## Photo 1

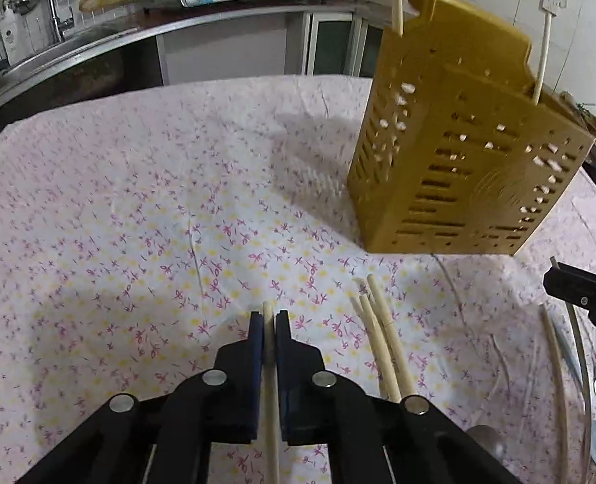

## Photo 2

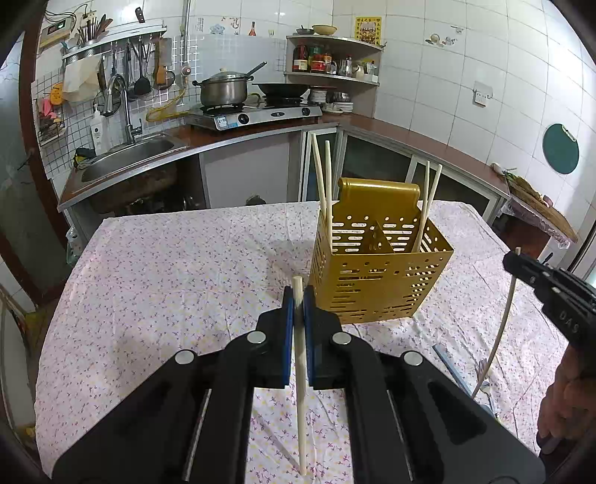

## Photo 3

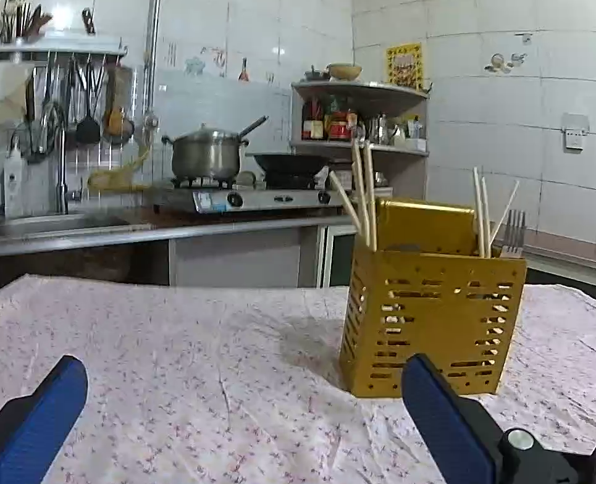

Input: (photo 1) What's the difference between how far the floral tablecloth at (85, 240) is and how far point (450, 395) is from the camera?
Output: 3.1 centimetres
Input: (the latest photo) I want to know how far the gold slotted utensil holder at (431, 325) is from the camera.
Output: 30.3 centimetres
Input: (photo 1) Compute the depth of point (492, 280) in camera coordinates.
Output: 19.5 centimetres
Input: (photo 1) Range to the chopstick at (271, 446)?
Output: 11.5 centimetres
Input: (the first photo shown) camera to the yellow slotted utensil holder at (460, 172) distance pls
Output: 14.3 centimetres
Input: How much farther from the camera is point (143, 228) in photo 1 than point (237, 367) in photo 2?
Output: 12.2 centimetres
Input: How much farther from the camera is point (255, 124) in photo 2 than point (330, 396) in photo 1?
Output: 99.5 centimetres
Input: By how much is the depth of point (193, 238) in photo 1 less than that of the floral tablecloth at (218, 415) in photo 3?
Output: 8.2 centimetres
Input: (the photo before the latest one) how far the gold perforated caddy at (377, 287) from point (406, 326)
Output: 10.7 centimetres
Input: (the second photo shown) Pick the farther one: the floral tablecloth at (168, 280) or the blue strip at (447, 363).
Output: the floral tablecloth
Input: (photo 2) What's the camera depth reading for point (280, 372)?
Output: 6.7 centimetres
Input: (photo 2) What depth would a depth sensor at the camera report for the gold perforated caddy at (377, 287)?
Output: 24.4 centimetres
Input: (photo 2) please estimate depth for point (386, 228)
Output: 29.1 centimetres
